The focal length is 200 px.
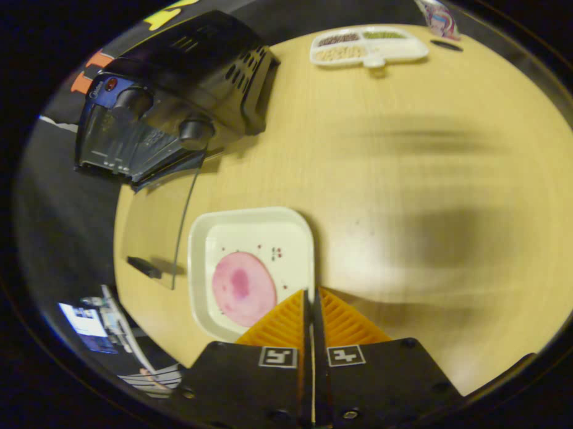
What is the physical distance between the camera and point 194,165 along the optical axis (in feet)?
0.735

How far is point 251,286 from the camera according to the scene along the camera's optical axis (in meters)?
0.171

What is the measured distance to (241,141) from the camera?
22.5 centimetres

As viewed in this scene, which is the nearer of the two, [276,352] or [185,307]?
[276,352]

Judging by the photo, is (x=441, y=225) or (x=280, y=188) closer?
(x=441, y=225)

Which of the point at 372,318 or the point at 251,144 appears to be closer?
the point at 372,318

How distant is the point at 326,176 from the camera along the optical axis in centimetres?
16.1

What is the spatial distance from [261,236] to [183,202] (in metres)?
0.151

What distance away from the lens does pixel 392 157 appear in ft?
0.443

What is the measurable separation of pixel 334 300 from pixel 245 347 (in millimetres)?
75

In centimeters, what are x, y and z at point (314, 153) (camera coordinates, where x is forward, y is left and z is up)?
(17.1, -2.4, 6.3)

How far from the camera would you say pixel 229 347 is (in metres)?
0.067

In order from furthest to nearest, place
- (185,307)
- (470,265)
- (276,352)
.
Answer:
(185,307) > (470,265) > (276,352)

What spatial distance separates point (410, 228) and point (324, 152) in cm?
10.3

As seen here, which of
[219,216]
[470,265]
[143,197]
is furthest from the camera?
[143,197]

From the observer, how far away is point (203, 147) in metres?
0.176

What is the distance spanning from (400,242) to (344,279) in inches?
2.07

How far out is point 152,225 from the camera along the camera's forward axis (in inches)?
11.83

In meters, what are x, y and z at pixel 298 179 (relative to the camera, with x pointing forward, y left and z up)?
(0.174, -0.011, 0.036)

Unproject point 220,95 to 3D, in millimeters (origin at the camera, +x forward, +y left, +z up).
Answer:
(145, 65, 124)

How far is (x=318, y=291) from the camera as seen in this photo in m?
0.136

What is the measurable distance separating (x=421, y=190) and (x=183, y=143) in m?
0.210

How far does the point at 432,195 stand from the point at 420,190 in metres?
0.011
